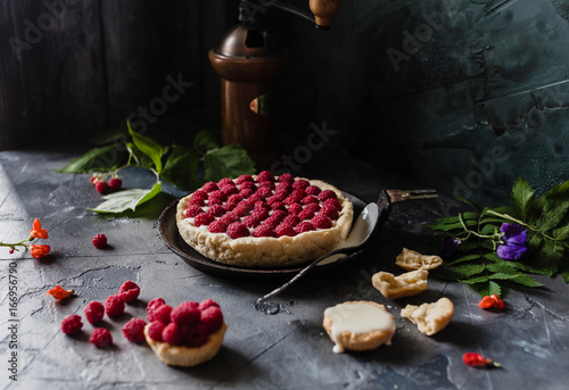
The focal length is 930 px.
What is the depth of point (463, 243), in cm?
93.8
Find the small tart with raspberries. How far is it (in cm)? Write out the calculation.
Pixel: (265, 221)
Edges: (176, 223), (352, 218)
Span in the image = √((352 - 176)² + (223 - 218)²) = 176 px
Actual span ≈ 17.4 cm
Depth = focal length · actual span / span in the image = 930 · 17.4 / 176 = 91.9 cm
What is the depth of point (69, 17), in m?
1.19
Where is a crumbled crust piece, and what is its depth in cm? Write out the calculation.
Pixel: (401, 283)
Edges: (373, 285), (426, 281)
Span in the image = √((426 - 373)² + (285 - 281)²) = 53 px
Actual span ≈ 4.9 cm
Depth = focal length · actual span / span in the image = 930 · 4.9 / 53 = 86.0 cm
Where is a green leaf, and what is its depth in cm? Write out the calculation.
Pixel: (126, 199)
Edges: (89, 209), (161, 189)
Span in the image = √((161 - 89)² + (209 - 189)²) = 75 px
Actual span ≈ 8.3 cm
Depth = focal length · actual span / span in the image = 930 · 8.3 / 75 = 102.9 cm
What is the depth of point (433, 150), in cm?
107.9
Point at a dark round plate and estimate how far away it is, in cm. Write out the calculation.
Pixel: (224, 268)
Edges: (167, 246), (359, 252)
Span in the image = √((359 - 167)² + (252 - 246)²) = 192 px
Actual span ≈ 19.0 cm
Depth = focal length · actual span / span in the image = 930 · 19.0 / 192 = 92.0 cm
